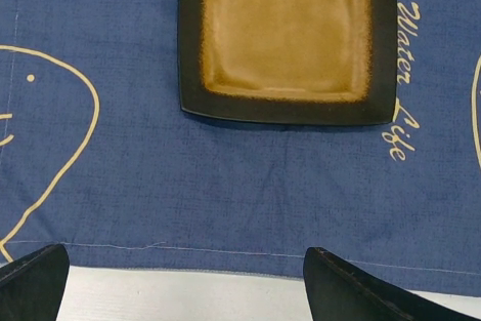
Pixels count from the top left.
Question: How far in the gripper's pointing direction does the plate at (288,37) lie beyond the fingertips?
[A] 0.273 meters
[B] 0.423 meters
Answer: A

Question: Which way must you shift to be aligned with the blue cloth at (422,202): left or right?
[A] left
[B] right
Answer: B

Question: For alignment with the plate, is a left correction of the hand required?
[A] Yes
[B] No
Answer: B

